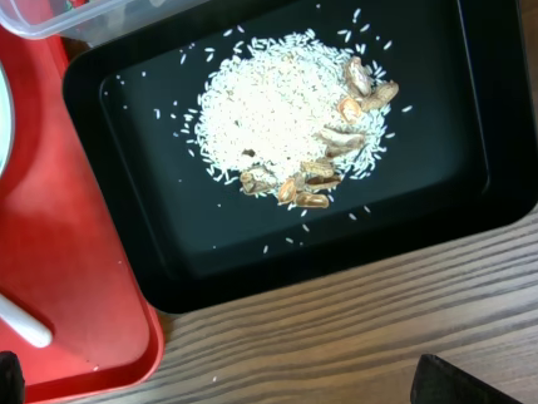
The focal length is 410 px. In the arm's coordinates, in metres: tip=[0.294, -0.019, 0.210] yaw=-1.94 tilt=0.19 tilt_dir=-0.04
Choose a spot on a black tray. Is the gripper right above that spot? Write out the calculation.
Black tray: at (453, 186)
Where the gripper would land: (236, 200)
Gap right in the image ≈ 0.154 m
Gap up in the image ≈ 0.013 m
Image right, in the arm's axes = (cos(yaw), sin(yaw)) = (cos(-1.94), sin(-1.94)) = (-0.361, -0.933)
Image up, in the arm's axes = (-sin(yaw), cos(yaw)) = (0.933, -0.361)
Move = gap right · image right + gap up · image up = 0.154 · (-0.361, -0.933) + 0.013 · (0.933, -0.361) = (-0.043, -0.148) m
Target = tip + move = (0.294, -0.019) + (-0.043, -0.148) = (0.251, -0.167) m
Distance to move = √((-0.043)² + (-0.148)²) = 0.154 m
Lined up (within 0.02 m)? 0.154 ≥ 0.02, so no
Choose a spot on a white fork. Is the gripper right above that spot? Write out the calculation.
White fork: at (24, 324)
Where the gripper would land: (236, 200)
Gap right in the image ≈ -0.178 m
Gap up in the image ≈ -0.111 m
Image right, in the arm's axes = (cos(yaw), sin(yaw)) = (cos(-1.94), sin(-1.94)) = (-0.361, -0.933)
Image up, in the arm's axes = (-sin(yaw), cos(yaw)) = (0.933, -0.361)
Move = gap right · image right + gap up · image up = -0.178 · (-0.361, -0.933) + (-0.111) · (0.933, -0.361) = (-0.039, 0.206) m
Target = tip + move = (0.294, -0.019) + (-0.039, 0.206) = (0.255, 0.187) m
Distance to move = √((-0.039)² + 0.206²) = 0.210 m
Lined up (within 0.02 m)? 0.210 ≥ 0.02, so no
